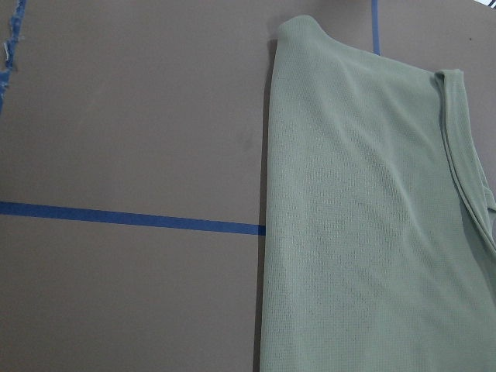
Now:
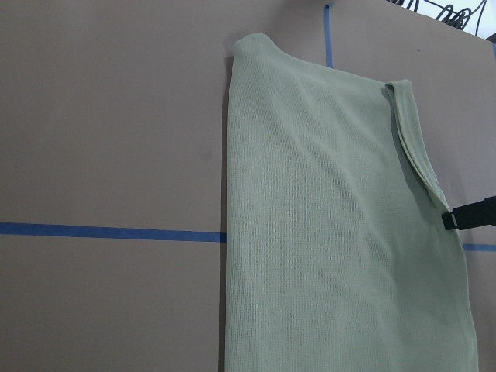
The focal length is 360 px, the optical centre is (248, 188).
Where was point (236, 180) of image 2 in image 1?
[277, 170]
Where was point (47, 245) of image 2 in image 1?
[85, 230]
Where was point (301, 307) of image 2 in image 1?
[340, 307]
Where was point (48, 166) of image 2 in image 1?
[87, 149]
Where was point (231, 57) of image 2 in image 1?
[274, 40]
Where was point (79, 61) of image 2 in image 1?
[120, 40]
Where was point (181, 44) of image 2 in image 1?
[224, 25]
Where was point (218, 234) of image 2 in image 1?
[256, 226]
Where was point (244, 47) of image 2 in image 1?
[289, 30]
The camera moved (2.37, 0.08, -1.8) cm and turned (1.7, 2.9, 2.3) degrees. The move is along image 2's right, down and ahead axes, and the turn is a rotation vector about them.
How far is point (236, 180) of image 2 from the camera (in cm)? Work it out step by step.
In image 1: (277, 170)
Lens distortion: small
Corrected for the turn = (277, 170) rotated by (-1.7, -2.9, -2.3) degrees = (258, 180)
Disparity in x = 258 − 236 = 22 px
Pixels from centre = 258 − 248 = 10 px
Depth = (focal length × move right − pixels from centre × move ahead) / disparity = (360 × 2.37 − 10 × (-1.8)) / 22 = (853.2 − (-18)) / 22 = 871.2 / 22 = 39.6 cm
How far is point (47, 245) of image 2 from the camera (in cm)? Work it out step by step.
In image 1: (85, 230)
Lens distortion: small
Corrected for the turn = (85, 230) rotated by (-1.7, -2.9, -2.3) degrees = (64, 249)
Disparity in x = 64 − 47 = 17 px
Pixels from centre = 64 − 248 = -184 px
Depth = (focal length × move right − pixels from centre × move ahead) / disparity = (360 × 2.37 − (-184) × (-1.8)) / 17 = (853.2 − 331.2) / 17 = 522 / 17 = 30.7 cm
